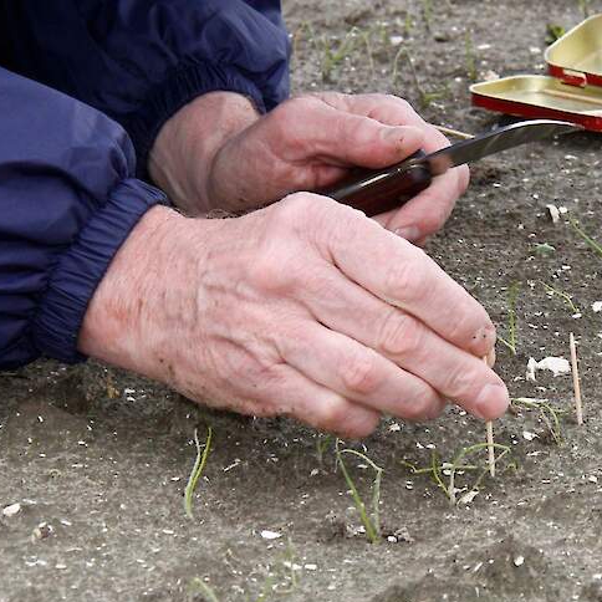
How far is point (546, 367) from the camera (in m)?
2.127
